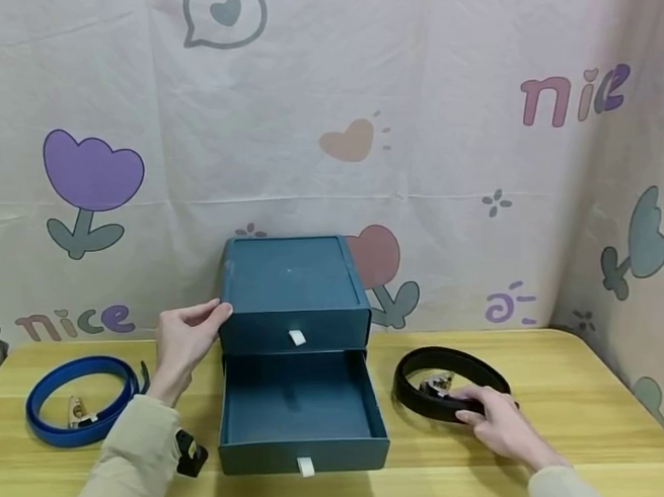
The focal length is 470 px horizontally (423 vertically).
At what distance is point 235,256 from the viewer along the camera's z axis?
0.69 metres

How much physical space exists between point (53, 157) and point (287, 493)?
587mm

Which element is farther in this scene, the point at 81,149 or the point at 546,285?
the point at 546,285

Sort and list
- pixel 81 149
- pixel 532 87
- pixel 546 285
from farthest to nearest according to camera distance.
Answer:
1. pixel 546 285
2. pixel 532 87
3. pixel 81 149

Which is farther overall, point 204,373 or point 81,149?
point 204,373

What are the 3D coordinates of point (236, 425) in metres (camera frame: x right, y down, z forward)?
(-0.119, 0.244, 0.575)

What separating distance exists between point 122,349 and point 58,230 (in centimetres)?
24.6

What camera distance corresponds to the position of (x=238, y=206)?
711 mm

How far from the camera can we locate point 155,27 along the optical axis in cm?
55.5

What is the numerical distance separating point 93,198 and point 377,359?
0.54 metres

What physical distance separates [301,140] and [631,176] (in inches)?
20.13

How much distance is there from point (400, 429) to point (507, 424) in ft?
0.52

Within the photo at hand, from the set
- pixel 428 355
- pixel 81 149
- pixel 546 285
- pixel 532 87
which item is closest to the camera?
pixel 81 149

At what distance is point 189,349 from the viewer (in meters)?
0.47

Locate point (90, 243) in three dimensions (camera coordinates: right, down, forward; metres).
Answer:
(-0.378, -0.008, 0.690)

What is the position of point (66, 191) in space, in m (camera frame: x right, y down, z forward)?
(-0.389, -0.094, 0.639)

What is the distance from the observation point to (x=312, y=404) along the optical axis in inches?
24.23

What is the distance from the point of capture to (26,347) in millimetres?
770

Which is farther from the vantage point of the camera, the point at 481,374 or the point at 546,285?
the point at 546,285

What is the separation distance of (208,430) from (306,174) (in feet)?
1.41

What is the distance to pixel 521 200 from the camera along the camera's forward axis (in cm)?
78.5

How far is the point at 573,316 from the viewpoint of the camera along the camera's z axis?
3.200 feet

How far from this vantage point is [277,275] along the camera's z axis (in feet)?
2.09
